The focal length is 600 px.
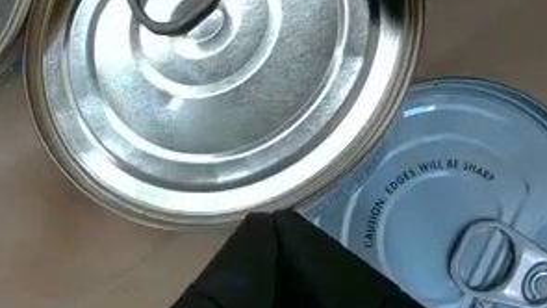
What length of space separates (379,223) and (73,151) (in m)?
0.087

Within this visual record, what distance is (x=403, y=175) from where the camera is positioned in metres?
0.170

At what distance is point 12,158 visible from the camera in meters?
0.168

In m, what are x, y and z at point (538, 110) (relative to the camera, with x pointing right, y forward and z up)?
(0.072, 0.176, 0.012)

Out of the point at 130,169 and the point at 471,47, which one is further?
the point at 471,47

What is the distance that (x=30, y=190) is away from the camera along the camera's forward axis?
0.170m

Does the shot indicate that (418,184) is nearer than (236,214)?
No

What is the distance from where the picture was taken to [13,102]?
16.6 centimetres

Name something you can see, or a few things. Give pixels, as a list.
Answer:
- silver-lidded tin (219, 34)

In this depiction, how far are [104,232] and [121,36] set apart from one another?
71 millimetres

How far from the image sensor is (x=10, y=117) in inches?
6.54

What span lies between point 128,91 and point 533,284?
125 mm

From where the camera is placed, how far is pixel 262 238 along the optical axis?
0.092 metres

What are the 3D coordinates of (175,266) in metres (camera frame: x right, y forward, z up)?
(-0.030, 0.182, -0.034)

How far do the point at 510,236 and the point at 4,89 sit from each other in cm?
14.9

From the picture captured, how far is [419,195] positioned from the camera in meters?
0.172

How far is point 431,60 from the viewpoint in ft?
0.628

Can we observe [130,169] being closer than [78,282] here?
Yes
